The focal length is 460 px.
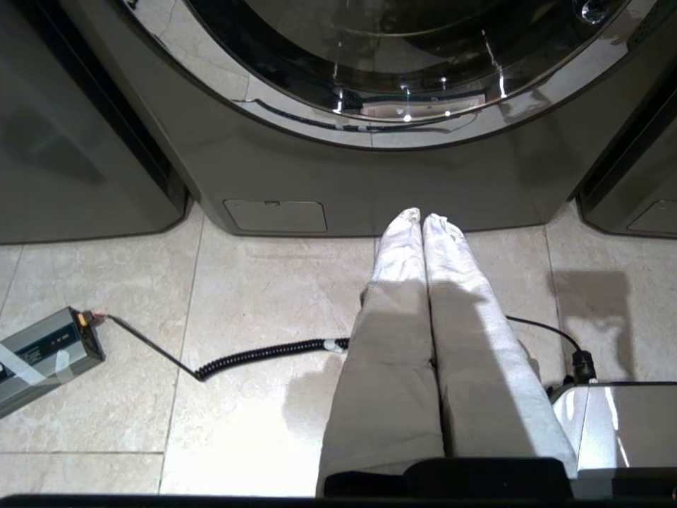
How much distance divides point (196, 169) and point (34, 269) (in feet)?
1.442

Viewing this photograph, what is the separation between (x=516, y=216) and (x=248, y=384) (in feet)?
1.833

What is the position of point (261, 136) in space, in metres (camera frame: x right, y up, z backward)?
(-0.099, 0.153, -0.616)

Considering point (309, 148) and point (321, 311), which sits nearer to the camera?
point (309, 148)

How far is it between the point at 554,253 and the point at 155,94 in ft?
2.353

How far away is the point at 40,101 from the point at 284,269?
1.449ft

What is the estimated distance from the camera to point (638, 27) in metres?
0.452

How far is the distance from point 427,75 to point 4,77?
1.567ft

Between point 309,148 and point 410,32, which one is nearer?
point 410,32

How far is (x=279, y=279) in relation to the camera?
87.4cm

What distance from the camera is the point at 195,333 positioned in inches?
33.13

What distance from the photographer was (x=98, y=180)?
0.745m

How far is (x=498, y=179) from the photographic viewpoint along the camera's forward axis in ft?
2.322

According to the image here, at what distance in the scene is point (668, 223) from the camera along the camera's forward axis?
790mm

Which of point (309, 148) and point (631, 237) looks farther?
point (631, 237)

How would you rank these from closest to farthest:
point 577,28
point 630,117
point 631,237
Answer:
1. point 577,28
2. point 630,117
3. point 631,237

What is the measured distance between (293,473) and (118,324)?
0.402 metres

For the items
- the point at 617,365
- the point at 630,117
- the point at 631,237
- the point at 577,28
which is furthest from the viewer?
the point at 631,237

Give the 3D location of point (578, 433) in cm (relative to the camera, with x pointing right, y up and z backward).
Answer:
(27.5, -20.6, -50.4)

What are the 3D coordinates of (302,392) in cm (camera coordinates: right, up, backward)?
(-5.9, -23.3, -79.0)

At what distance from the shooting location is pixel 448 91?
535 mm

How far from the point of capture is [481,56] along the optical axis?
49.8 centimetres

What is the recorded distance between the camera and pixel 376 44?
1.596ft
